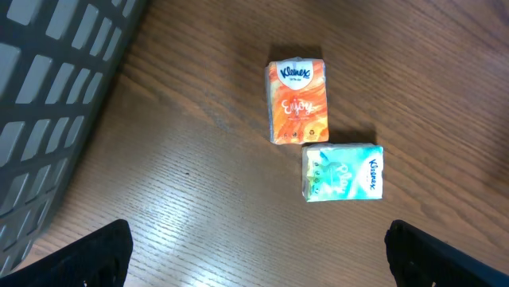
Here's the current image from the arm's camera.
A gripper closing on the green packet needs an opening of about 0.051 m.
Measured along its longest side, the green packet is about 0.074 m.
The orange Kleenex pack has a width of 0.054 m.
Taking its longest dimension, the orange Kleenex pack measures about 0.076 m.
The straight-line distance between the orange Kleenex pack at (294, 75) and the green packet at (342, 167) is 0.094 m.
